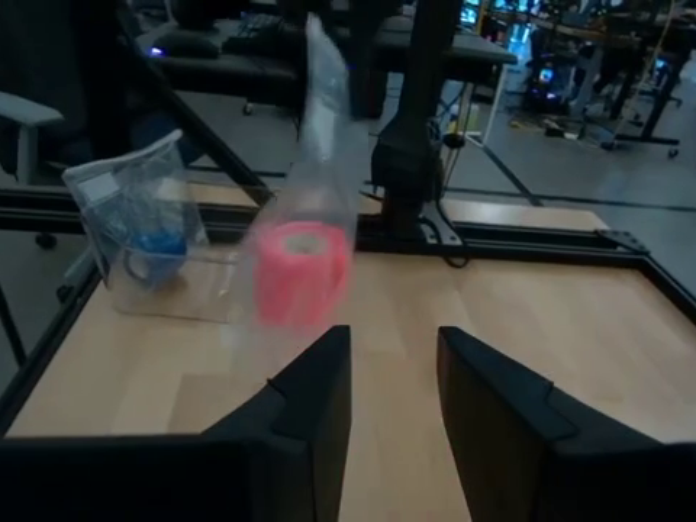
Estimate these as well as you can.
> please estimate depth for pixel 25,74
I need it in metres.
1.38 meters.
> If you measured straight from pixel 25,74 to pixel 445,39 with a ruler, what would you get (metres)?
1.41 meters.
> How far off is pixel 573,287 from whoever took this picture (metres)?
0.63 meters.
